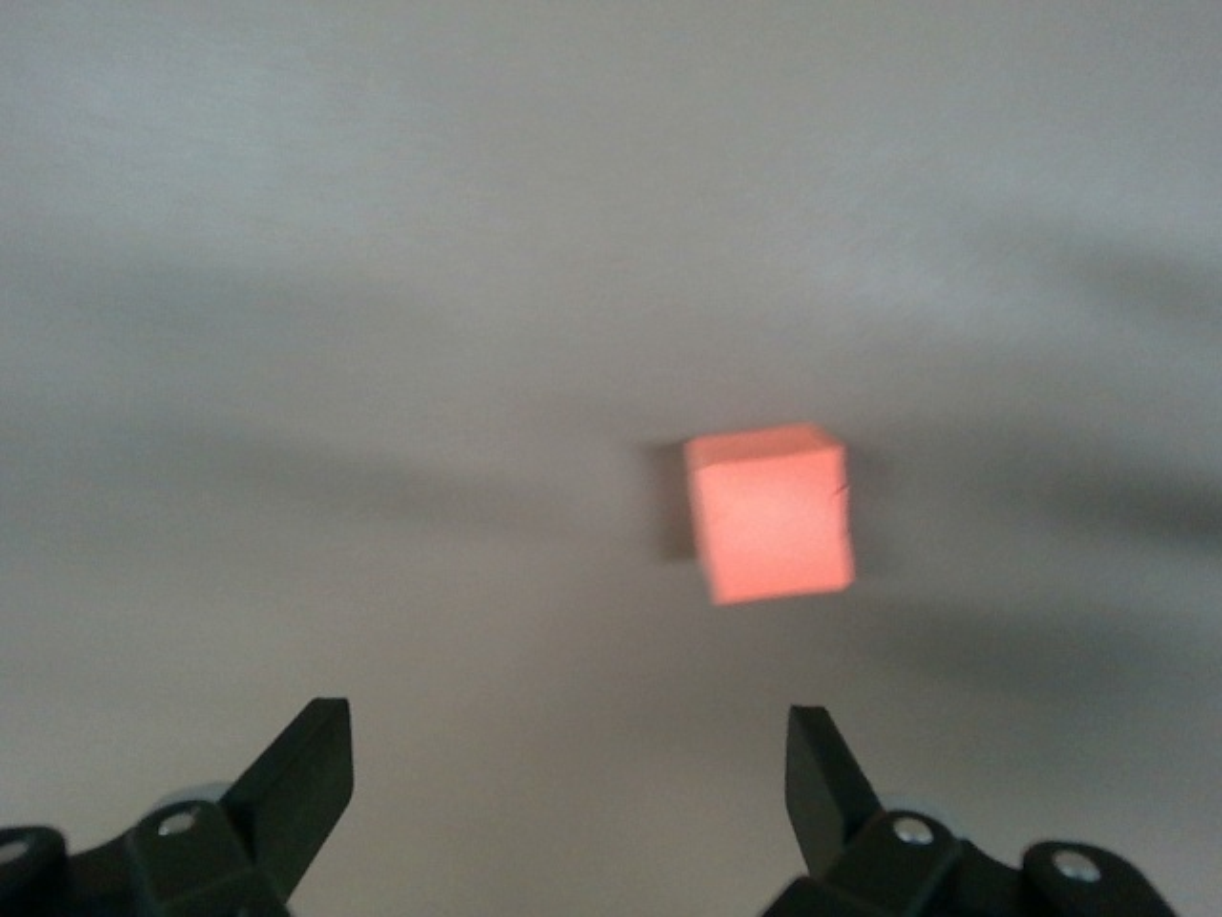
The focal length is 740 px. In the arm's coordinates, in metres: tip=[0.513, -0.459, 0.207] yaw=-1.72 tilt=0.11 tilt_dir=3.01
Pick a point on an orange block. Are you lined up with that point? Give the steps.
Orange block: at (770, 488)
Going straight down, the gripper lands at: (595, 507)
Offset right in the image ~ 0.076 m
Offset up in the image ~ 0.021 m
Image right, in the arm's axes = (cos(yaw), sin(yaw)) = (cos(-1.72), sin(-1.72)) = (-0.149, -0.989)
Image up, in the arm's axes = (-sin(yaw), cos(yaw)) = (0.989, -0.149)
Move = offset right * image right + offset up * image up = 0.076 * (-0.149, -0.989) + 0.021 * (0.989, -0.149) = (0.009, -0.078) m
New position = tip + move = (0.513, -0.459) + (0.009, -0.078) = (0.522, -0.537) m
Length of the move = sqrt(0.009**2 + (-0.078)**2) = 0.079 m
Lined up (within 0.02 m)? 0.079 >= 0.02, so no
